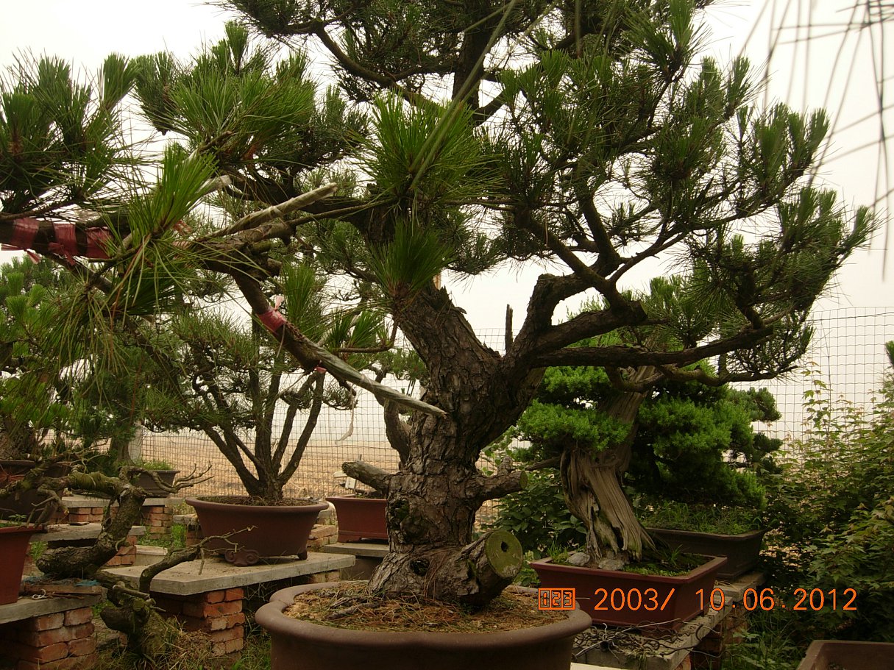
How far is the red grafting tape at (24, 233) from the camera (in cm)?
127.0
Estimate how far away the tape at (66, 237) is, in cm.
127.0
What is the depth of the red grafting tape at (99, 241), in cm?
127.0
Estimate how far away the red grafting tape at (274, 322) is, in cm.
138.0
